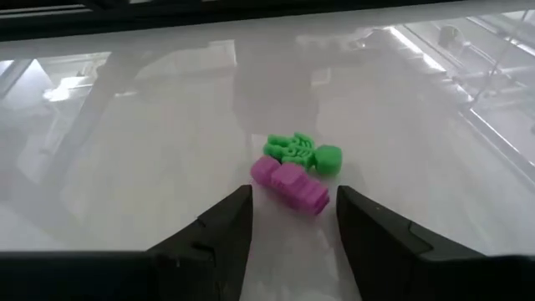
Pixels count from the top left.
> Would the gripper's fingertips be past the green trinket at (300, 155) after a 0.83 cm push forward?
No.
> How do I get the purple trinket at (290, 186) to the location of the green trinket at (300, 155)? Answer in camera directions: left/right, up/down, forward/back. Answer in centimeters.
0.6 to the right, 1.2 up, 1.4 forward
